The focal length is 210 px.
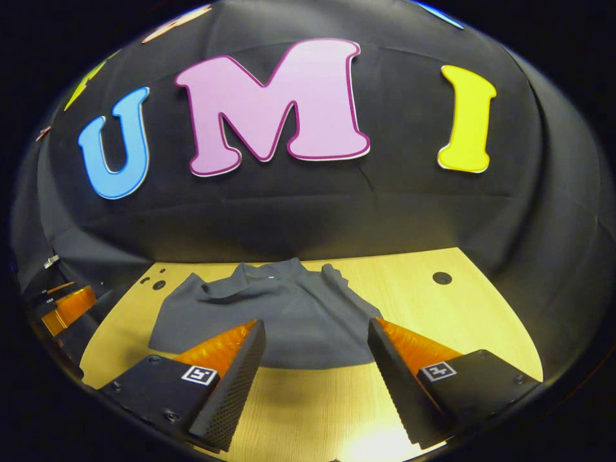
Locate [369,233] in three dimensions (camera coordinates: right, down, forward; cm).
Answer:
(16.0, 0.8, 51.9)

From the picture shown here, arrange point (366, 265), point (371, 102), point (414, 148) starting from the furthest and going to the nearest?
point (366, 265), point (414, 148), point (371, 102)

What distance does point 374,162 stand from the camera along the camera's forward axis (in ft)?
1.238

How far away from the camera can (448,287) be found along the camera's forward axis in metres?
0.415

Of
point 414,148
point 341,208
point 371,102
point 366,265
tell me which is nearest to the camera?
point 371,102

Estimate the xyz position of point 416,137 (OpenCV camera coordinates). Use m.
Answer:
(0.221, -0.219, 0.336)

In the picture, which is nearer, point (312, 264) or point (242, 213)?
point (242, 213)

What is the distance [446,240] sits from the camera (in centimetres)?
54.0

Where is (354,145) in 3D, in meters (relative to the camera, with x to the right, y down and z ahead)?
(0.088, -0.184, 0.352)

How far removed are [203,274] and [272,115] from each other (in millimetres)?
541

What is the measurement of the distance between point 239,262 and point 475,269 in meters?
0.739

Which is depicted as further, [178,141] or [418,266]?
[418,266]

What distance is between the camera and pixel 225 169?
37.7 cm

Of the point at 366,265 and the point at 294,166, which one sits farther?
the point at 366,265

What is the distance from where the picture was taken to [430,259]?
541 millimetres

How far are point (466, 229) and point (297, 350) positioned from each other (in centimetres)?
60.5

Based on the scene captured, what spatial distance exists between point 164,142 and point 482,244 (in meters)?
0.990

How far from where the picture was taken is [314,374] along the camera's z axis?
0.265 meters

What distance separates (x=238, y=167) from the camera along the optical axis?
378 millimetres

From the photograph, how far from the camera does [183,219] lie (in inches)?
18.62

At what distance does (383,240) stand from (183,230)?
0.561m

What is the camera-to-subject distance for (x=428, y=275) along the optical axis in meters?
0.477

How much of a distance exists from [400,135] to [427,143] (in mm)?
69
